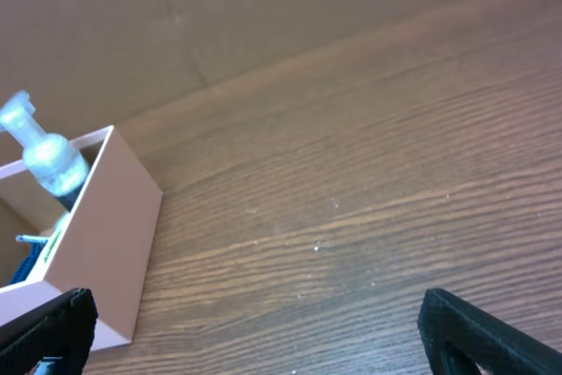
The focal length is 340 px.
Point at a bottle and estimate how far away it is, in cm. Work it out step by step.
Position in the image: (56, 163)
Edges: (27, 165), (61, 136)
Apparent size = sqrt((61 - 27)**2 + (165 - 136)**2) = 45 px
Real size ~ 3.9 cm
Distance = focal length * real size / apparent size = 340 * 3.9 / 45 = 29.5 cm
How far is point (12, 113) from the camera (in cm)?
28.4
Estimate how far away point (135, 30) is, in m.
0.528
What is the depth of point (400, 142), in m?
0.340
